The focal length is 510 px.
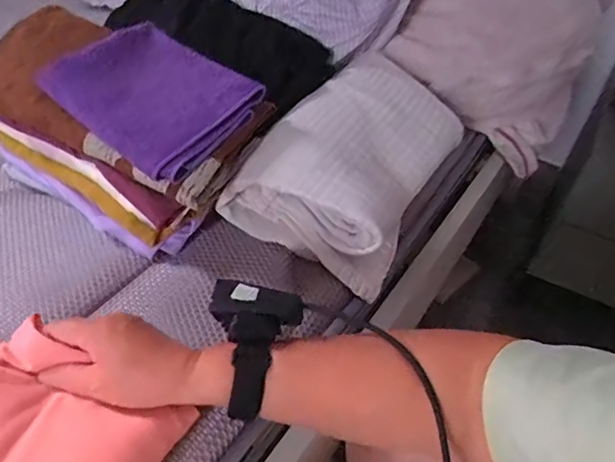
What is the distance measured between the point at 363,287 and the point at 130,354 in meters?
0.232

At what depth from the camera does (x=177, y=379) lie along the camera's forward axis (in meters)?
0.357

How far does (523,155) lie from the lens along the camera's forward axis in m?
0.714

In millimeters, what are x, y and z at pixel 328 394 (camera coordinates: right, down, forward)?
(15, 117, 364)

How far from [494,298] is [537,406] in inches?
14.90

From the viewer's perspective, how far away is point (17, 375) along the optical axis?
1.217 ft

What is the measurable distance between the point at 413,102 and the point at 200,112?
0.234 meters

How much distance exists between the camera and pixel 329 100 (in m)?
0.547

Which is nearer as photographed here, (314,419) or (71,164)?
(314,419)

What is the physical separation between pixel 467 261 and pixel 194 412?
16.53 inches

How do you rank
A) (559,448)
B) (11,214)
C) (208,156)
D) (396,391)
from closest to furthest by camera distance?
(559,448) → (396,391) → (208,156) → (11,214)

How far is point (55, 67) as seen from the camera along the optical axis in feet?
1.477

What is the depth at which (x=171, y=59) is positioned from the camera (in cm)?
48.2

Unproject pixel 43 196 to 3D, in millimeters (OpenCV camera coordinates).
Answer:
(-290, -38, 562)

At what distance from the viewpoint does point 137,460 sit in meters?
0.340

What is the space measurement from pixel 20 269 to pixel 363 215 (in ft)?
1.059

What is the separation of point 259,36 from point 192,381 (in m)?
0.399

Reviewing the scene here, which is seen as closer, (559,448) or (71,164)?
(559,448)

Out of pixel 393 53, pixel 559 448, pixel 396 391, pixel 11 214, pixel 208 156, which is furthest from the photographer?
pixel 393 53

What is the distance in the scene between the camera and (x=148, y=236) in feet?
1.598

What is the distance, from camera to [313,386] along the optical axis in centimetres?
36.4

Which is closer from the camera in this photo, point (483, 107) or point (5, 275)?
point (5, 275)

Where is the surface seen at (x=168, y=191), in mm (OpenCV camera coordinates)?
(-123, -35, 452)
